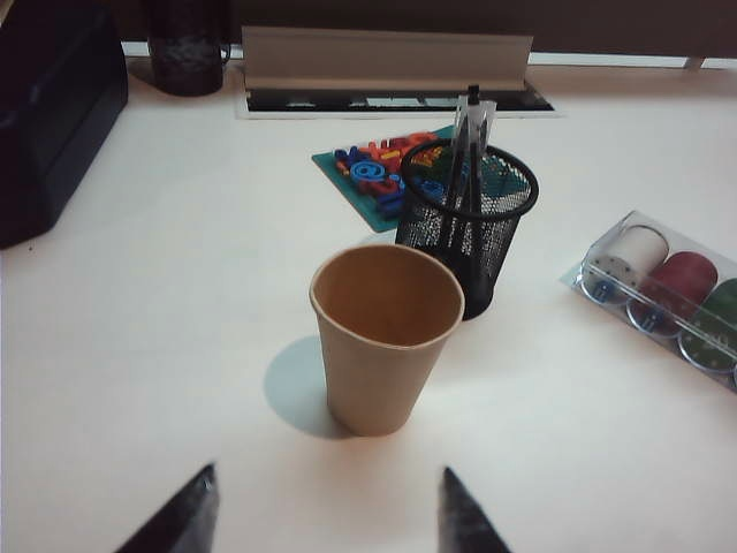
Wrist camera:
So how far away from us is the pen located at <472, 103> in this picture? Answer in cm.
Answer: 33.5 cm
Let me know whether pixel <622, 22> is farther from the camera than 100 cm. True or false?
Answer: false
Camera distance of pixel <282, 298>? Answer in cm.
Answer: 37.5 cm
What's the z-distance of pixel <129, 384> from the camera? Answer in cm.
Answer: 31.2 cm
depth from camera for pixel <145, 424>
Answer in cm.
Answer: 29.5 cm
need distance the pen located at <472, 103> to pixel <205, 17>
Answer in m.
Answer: 0.353 m
